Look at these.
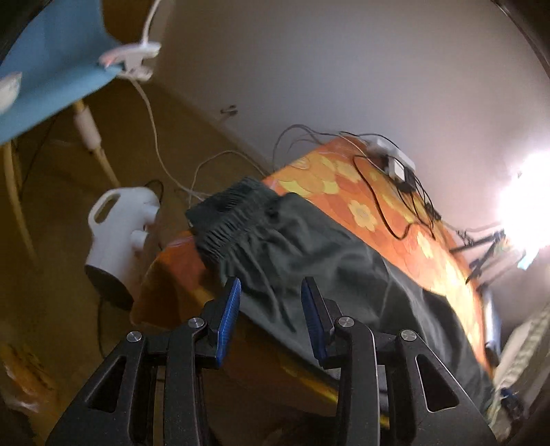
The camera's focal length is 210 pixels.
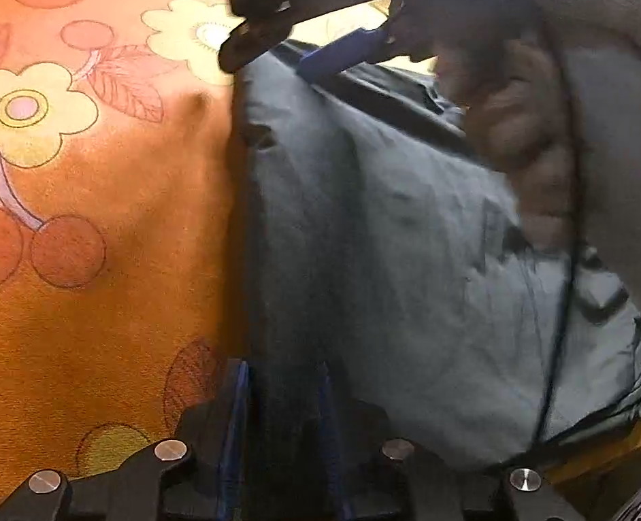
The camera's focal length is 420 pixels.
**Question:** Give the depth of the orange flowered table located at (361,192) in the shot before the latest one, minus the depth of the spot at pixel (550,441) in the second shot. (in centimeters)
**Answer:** 18.1 cm

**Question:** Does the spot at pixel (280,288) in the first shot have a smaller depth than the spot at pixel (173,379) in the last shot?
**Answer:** No

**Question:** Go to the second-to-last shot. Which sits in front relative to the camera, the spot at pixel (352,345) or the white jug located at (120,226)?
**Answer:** The spot at pixel (352,345)

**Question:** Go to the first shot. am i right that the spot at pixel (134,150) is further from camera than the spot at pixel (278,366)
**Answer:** Yes

